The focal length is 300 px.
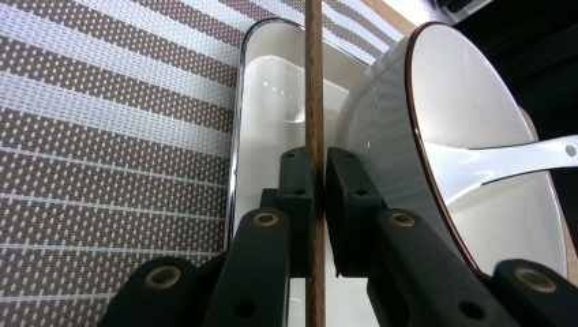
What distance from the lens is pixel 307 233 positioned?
0.260 ft

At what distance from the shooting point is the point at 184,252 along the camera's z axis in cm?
10.0

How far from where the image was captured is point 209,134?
0.386 ft

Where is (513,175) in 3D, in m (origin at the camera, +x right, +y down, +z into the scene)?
(0.105, 0.005, 0.138)

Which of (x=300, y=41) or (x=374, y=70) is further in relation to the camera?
(x=300, y=41)

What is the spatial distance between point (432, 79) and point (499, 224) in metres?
0.080

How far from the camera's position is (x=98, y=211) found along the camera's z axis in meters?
0.089

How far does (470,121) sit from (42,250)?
0.184m

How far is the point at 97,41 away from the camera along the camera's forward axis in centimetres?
10.3

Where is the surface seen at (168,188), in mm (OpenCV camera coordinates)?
(-42, 9, 103)

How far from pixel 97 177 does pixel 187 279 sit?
5.6 cm

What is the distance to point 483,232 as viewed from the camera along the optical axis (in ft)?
0.495

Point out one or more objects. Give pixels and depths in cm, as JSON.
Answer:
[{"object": "white square plate", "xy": [269, 87], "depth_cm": 14.0}, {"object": "white bowl", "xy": [477, 123], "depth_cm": 15.4}, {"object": "striped placemat", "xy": [102, 136], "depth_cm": 9.6}, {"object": "white spoon", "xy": [509, 160], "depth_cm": 13.9}, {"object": "thin brown chopstick", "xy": [314, 87], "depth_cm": 10.4}]

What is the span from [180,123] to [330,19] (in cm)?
12.9

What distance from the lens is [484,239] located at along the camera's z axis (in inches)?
5.83

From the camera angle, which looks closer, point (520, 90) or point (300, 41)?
point (300, 41)

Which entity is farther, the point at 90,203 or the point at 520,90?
the point at 520,90

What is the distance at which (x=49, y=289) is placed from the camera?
0.078m
